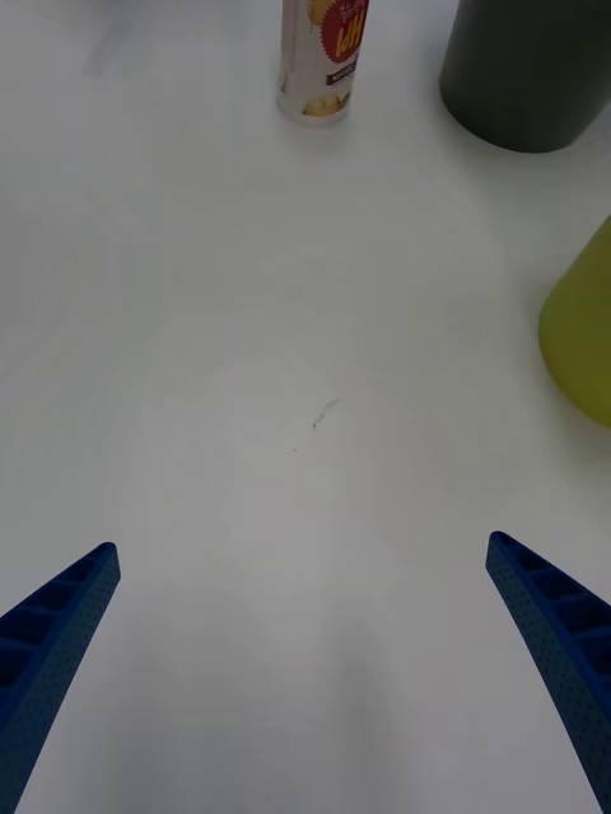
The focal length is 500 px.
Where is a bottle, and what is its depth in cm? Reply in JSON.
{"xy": [325, 57], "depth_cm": 38.4}
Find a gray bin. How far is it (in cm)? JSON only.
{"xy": [528, 70], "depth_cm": 40.2}
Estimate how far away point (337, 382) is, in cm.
35.4
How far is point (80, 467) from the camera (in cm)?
30.8
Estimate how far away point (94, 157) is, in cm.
39.9
